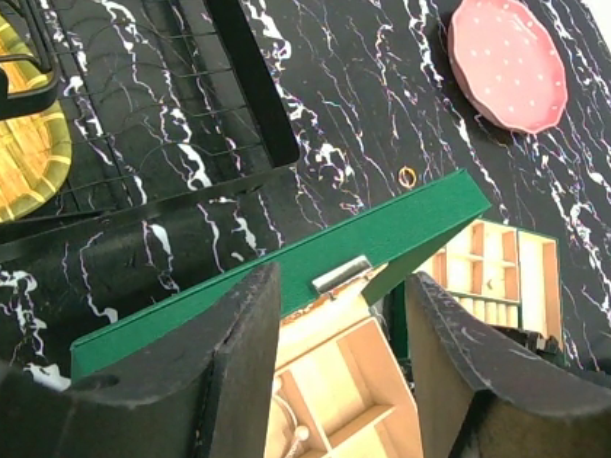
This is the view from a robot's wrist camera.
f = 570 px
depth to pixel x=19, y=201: 14.6 inches
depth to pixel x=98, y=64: 18.5 inches
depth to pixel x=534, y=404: 2.5 inches
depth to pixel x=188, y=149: 19.3 inches
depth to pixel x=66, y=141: 15.4 inches
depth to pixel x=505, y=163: 26.2 inches
